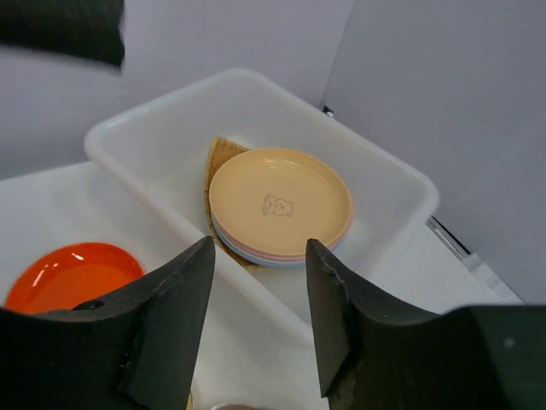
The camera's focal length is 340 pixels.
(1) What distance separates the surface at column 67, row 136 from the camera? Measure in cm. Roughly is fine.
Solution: 54 cm.
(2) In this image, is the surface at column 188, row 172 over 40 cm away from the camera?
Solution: Yes.
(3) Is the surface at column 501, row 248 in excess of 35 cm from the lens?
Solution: Yes.
